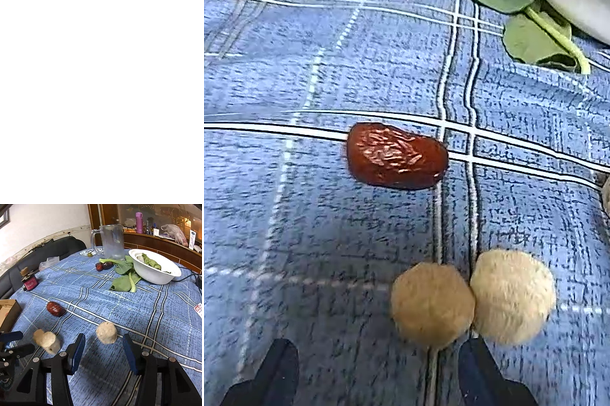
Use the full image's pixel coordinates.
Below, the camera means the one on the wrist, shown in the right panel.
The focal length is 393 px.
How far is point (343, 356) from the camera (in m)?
0.135
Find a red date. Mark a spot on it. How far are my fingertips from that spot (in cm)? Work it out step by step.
Where the fingertips would meet: pixel (377, 349), depth ≈ 13.1 cm
Red date: pixel (396, 155), depth ≈ 15.5 cm
Forward = object depth − fingertip depth = 15.5 − 13.1 = 2.4 cm
Right of the fingertips ≈ 0.8 cm
Down from the fingertips ≈ -7.1 cm
Distance = √(forward² + right² + down²) = √(2.4² + 0.8² + (-7.1)²) = 7.5 cm
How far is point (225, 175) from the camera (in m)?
0.167
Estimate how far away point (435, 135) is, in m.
0.183
